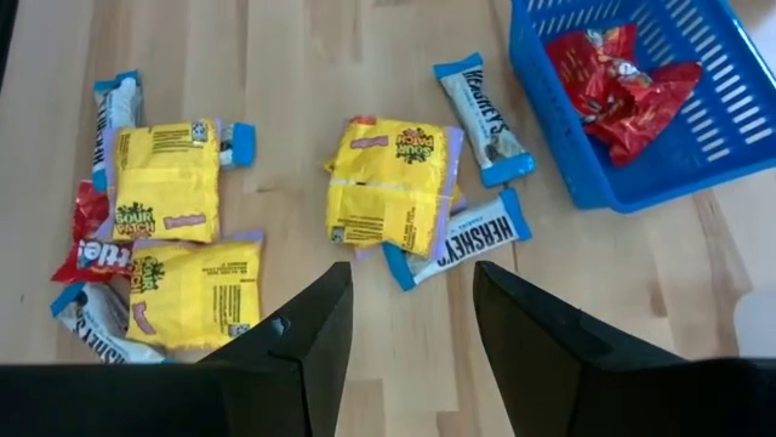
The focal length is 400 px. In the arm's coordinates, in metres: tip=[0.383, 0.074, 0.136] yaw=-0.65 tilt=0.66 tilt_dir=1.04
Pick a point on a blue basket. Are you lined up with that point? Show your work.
Blue basket: pixel (715, 146)
Going straight down, the gripper lands at: (424, 311)
Gap right in the picture ≈ 0.182 m
Gap up in the picture ≈ 0.097 m
Picture right, in the arm's axes = (cos(yaw), sin(yaw)) = (cos(-0.65), sin(-0.65)) = (0.796, -0.605)
Picture up, in the arm's axes = (-sin(yaw), cos(yaw)) = (0.605, 0.796)
Move = gap right × picture right + gap up × picture up = 0.182 × (0.796, -0.605) + 0.097 × (0.605, 0.796) = (0.204, -0.033) m
New position = tip + move = (0.383, 0.074) + (0.204, -0.033) = (0.587, 0.041) m
Length of the move = √(0.204² + (-0.033)²) = 0.207 m
Lined up (within 0.02 m)? 0.207 ≥ 0.02, so no
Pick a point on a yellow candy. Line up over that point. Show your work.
Yellow candy: pixel (165, 210)
Going straight down, the gripper lands at: (424, 311)
Gap right in the picture ≈ -0.156 m
Gap up in the picture ≈ 0.058 m
Picture right, in the arm's axes = (cos(yaw), sin(yaw)) = (cos(-0.65), sin(-0.65)) = (0.796, -0.605)
Picture up, in the arm's axes = (-sin(yaw), cos(yaw)) = (0.605, 0.796)
Move = gap right × picture right + gap up × picture up = -0.156 × (0.796, -0.605) + 0.058 × (0.605, 0.796) = (-0.089, 0.141) m
New position = tip + move = (0.383, 0.074) + (-0.089, 0.141) = (0.294, 0.215) m
Length of the move = √((-0.089)² + 0.141²) = 0.167 m
Lined up already (within 0.02 m)? 0.167 ≥ 0.02, so no
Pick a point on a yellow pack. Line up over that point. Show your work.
Yellow pack: pixel (195, 308)
Going straight down, the gripper lands at: (424, 311)
Gap right in the picture ≈ -0.131 m
Gap up in the picture ≈ -0.001 m
Picture right, in the arm's axes = (cos(yaw), sin(yaw)) = (cos(-0.65), sin(-0.65)) = (0.796, -0.605)
Picture up, in the arm's axes = (-sin(yaw), cos(yaw)) = (0.605, 0.796)
Move = gap right × picture right + gap up × picture up = -0.131 × (0.796, -0.605) + (-0.001) × (0.605, 0.796) = (-0.105, 0.078) m
New position = tip + move = (0.383, 0.074) + (-0.105, 0.078) = (0.278, 0.152) m
Length of the move = √((-0.105)² + 0.078²) = 0.131 m
Lined up already (within 0.02 m)? 0.131 ≥ 0.02, so no
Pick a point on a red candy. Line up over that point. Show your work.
Red candy: pixel (626, 101)
Going straight down, the gripper lands at: (424, 311)
Gap right in the picture ≈ 0.128 m
Gap up in the picture ≈ 0.124 m
Picture right, in the arm's axes = (cos(yaw), sin(yaw)) = (cos(-0.65), sin(-0.65)) = (0.796, -0.605)
Picture up, in the arm's axes = (-sin(yaw), cos(yaw)) = (0.605, 0.796)
Move = gap right × picture right + gap up × picture up = 0.128 × (0.796, -0.605) + 0.124 × (0.605, 0.796) = (0.177, 0.021) m
New position = tip + move = (0.383, 0.074) + (0.177, 0.021) = (0.560, 0.095) m
Length of the move = √(0.177² + 0.021²) = 0.178 m
Lined up already (within 0.02 m)? 0.178 ≥ 0.02, so no
